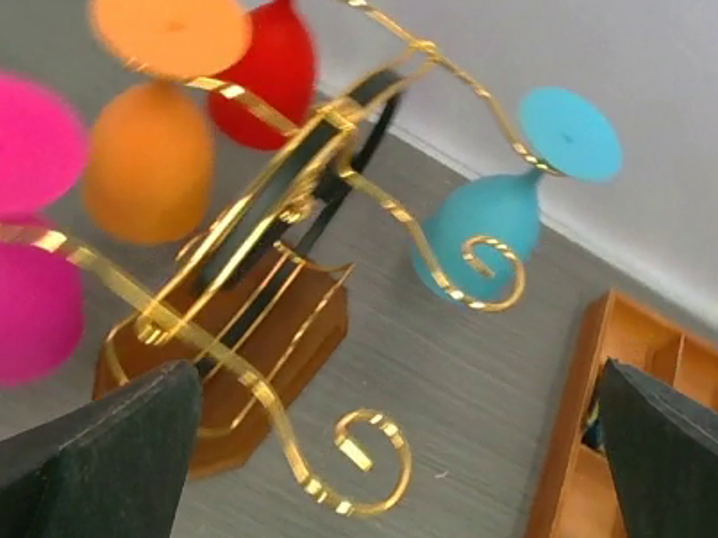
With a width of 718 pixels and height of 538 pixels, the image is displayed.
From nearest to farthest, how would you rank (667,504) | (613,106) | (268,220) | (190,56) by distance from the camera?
(667,504) < (268,220) < (190,56) < (613,106)

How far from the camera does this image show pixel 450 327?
25.92 inches

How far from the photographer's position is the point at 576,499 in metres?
0.606

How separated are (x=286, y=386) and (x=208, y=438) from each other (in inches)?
3.00

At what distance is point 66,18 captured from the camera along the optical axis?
2.284 feet

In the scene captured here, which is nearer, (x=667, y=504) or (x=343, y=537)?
(x=667, y=504)

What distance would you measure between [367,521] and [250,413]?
126 mm

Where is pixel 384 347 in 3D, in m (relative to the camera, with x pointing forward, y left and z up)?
(0.629, -0.024, -0.071)

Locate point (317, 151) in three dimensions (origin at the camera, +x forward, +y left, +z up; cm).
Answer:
(34.0, 2.0, 5.6)

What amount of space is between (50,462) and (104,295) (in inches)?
20.22

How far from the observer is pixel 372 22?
0.687 metres

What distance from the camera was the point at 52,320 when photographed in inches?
15.13

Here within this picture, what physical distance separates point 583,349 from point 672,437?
0.590m

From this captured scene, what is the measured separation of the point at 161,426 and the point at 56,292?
0.912 feet

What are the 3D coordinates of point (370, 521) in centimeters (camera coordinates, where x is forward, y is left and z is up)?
(55.2, -1.0, -20.1)

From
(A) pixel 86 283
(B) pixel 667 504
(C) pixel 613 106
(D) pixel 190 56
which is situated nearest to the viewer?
(B) pixel 667 504

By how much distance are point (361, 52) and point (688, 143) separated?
33.1 cm

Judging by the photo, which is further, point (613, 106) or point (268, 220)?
point (613, 106)

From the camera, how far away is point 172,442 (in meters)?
0.133

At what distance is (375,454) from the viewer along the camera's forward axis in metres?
0.578

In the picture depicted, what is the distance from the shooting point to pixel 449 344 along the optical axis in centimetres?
65.0

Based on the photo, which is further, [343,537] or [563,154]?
[343,537]

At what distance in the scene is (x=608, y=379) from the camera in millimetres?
140
